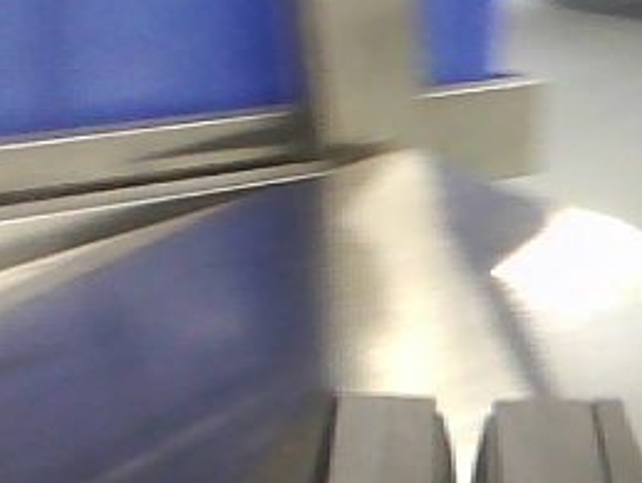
How far into the scene is the point at (177, 449), counting from the camera? Round it.
41 cm.
So is the point at (316, 78) further from the camera than 35 cm, would you say?
Yes.
How far does the point at (23, 154) lie from the point of view of this shot? Round it.
65 cm.
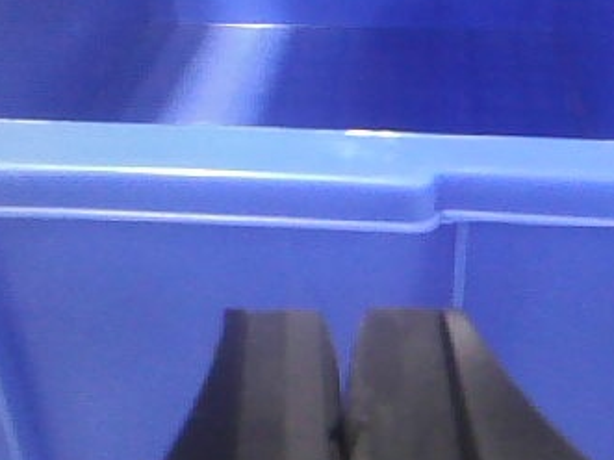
How far into the scene is the point at (273, 336), counting from the camera? Round it.
10 cm.
So is the point at (486, 266) further from the camera than 9.9 cm, would you say?
Yes.
How far does the point at (600, 436) lie from the point of view of this shot? Round it.
28 cm.
